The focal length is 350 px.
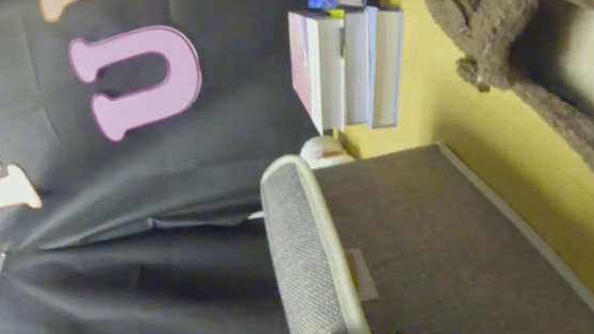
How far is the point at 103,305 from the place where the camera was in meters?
0.75

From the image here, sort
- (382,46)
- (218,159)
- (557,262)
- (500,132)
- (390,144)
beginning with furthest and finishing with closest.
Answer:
(218,159) → (390,144) → (382,46) → (500,132) → (557,262)

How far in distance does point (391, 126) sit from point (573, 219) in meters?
0.28

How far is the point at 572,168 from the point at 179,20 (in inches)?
31.28

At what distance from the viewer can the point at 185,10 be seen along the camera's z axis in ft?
2.26

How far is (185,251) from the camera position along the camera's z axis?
905 millimetres

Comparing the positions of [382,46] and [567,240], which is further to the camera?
[382,46]

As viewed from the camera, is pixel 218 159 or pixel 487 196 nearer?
pixel 487 196

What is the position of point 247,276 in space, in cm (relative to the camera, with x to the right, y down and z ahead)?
(-13.1, 30.6, 82.8)

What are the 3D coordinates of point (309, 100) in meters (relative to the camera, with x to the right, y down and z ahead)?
(0.015, -0.109, 0.491)

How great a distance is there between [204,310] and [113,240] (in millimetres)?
428

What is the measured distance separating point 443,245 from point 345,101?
0.878ft

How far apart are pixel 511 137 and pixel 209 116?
0.76 metres

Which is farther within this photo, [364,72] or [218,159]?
[218,159]

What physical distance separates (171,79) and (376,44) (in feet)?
1.91

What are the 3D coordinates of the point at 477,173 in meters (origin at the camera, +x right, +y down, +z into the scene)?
(0.161, 0.004, 0.284)

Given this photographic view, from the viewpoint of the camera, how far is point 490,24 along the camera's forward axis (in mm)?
104

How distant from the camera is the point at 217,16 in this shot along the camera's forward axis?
71.5cm

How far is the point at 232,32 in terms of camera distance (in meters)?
0.75

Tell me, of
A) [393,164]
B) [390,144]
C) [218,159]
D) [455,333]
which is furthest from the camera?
[218,159]

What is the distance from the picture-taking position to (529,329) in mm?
134

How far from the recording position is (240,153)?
3.108 feet

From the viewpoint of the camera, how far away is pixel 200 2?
684 mm
